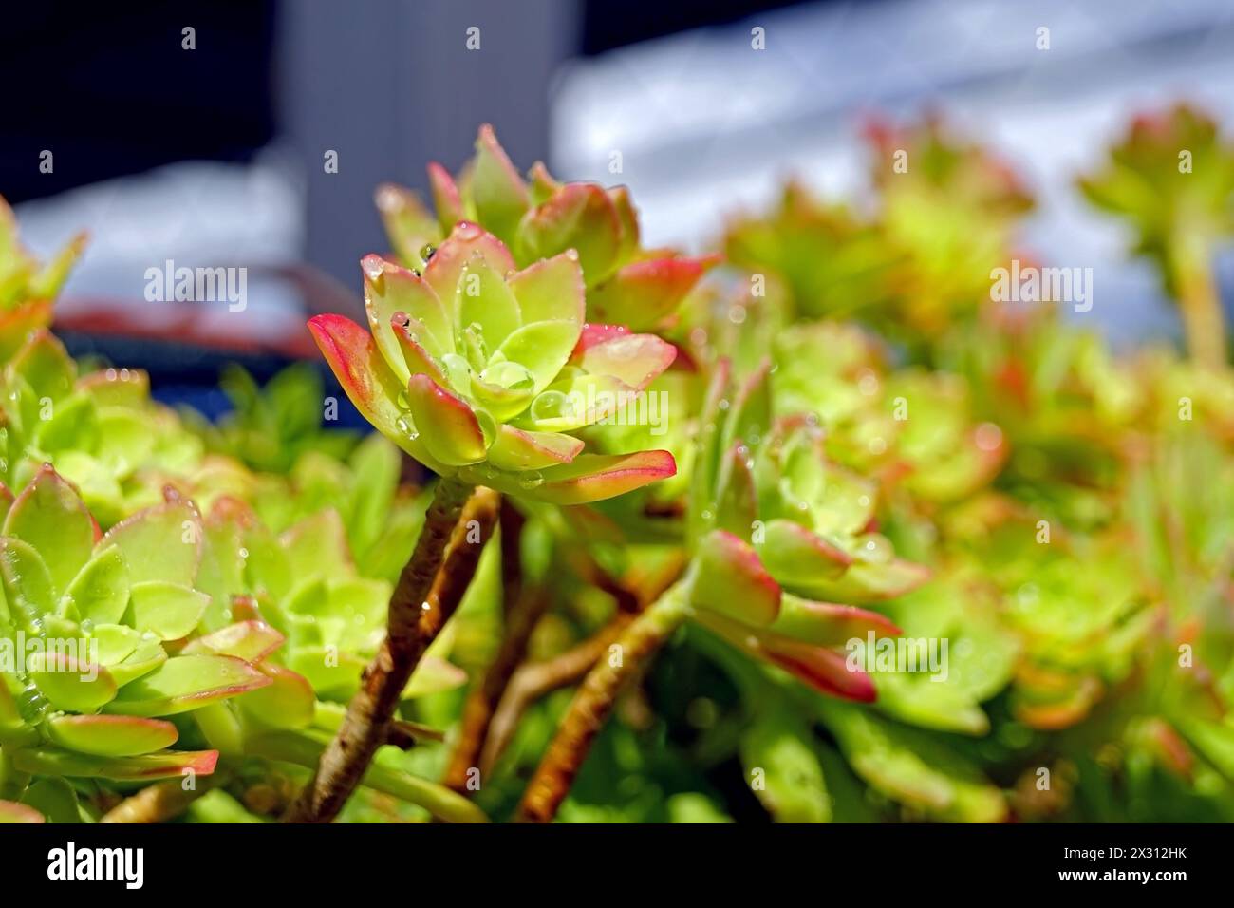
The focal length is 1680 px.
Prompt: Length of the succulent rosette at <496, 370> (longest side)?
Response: 6.6 centimeters

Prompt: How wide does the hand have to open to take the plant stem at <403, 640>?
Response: 0.7 centimeters

